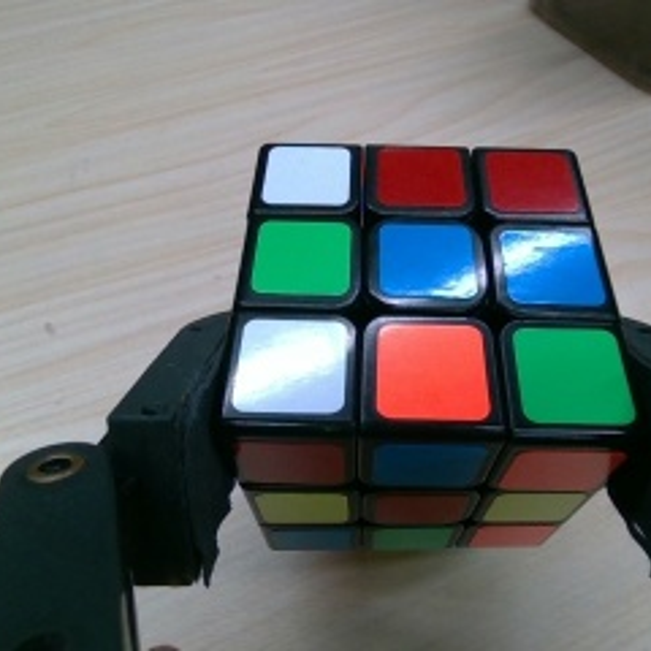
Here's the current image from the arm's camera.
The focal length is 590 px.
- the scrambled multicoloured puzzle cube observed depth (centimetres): 8
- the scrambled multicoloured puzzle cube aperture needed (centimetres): 5
